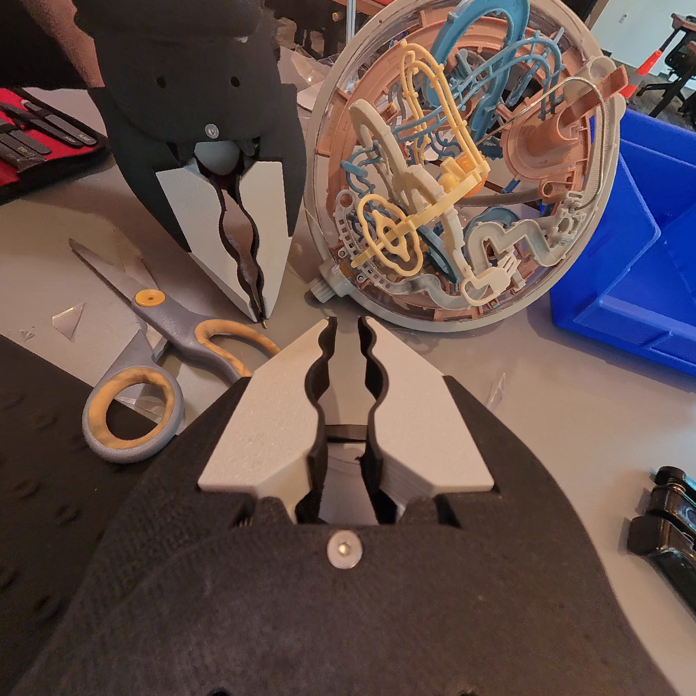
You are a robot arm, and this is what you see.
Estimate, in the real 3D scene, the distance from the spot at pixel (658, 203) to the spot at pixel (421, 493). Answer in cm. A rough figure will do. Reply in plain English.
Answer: 56 cm or so.
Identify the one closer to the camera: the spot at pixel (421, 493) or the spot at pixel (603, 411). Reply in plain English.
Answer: The spot at pixel (421, 493) is closest.
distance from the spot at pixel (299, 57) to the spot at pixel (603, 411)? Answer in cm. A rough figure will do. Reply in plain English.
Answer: Roughly 67 cm.
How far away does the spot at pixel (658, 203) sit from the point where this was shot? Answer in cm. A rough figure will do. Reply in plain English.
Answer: Approximately 39 cm.
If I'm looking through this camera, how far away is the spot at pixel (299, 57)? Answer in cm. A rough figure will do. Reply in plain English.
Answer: The camera is 49 cm from the spot at pixel (299, 57).
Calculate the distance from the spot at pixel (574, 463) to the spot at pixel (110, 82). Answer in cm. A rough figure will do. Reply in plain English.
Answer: 33 cm
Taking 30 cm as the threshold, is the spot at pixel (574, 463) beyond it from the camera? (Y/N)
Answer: N
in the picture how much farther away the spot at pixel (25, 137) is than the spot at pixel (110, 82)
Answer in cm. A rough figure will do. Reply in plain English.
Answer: The spot at pixel (25, 137) is 14 cm farther back.
